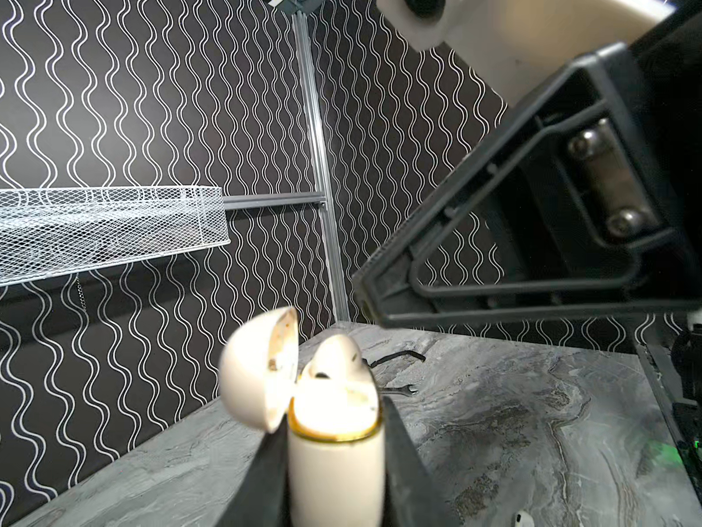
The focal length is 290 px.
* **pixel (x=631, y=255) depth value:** 7.4 centimeters
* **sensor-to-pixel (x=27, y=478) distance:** 44.2 centimeters
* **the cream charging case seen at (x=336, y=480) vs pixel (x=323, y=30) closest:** the cream charging case seen at (x=336, y=480)
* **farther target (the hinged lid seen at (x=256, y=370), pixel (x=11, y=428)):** pixel (x=11, y=428)
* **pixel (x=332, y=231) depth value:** 102.5 centimeters
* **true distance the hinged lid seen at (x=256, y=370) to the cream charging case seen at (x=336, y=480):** 2.5 centimeters
